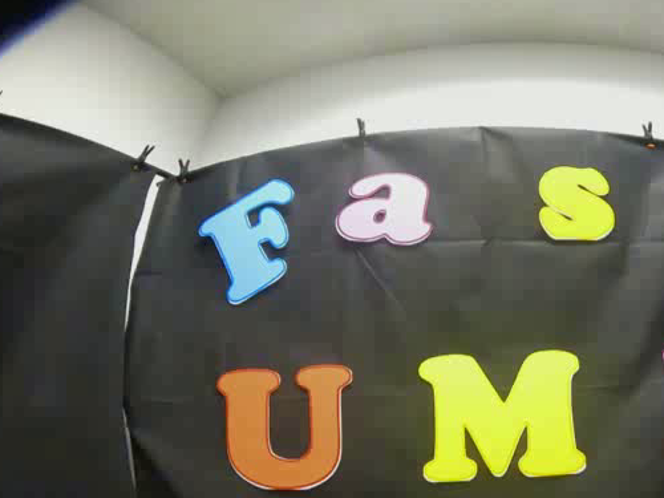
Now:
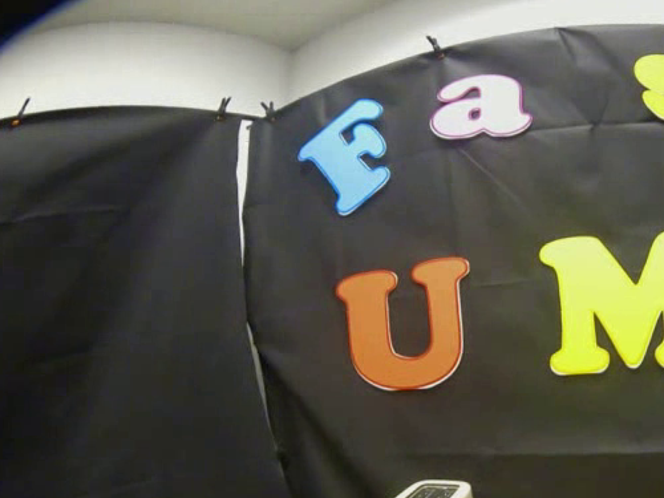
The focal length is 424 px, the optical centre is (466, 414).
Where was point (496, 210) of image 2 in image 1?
[382, 320]
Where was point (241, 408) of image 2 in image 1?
[116, 492]
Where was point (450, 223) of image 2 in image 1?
[338, 329]
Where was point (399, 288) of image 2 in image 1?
[281, 390]
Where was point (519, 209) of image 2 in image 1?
[405, 321]
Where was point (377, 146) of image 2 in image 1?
[280, 235]
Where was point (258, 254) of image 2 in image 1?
[141, 331]
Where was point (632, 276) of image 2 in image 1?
[501, 394]
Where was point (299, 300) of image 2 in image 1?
[178, 387]
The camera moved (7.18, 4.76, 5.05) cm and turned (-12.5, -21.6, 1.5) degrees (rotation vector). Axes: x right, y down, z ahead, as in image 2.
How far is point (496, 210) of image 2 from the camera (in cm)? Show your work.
Match in image 1: (382, 320)
Lens distortion: too large to triangulate
Estimated depth ≈ 72.6 cm
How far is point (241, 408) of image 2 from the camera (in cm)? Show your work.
Match in image 1: (116, 492)
Lens distortion: too large to triangulate
Estimated depth ≈ 90.7 cm
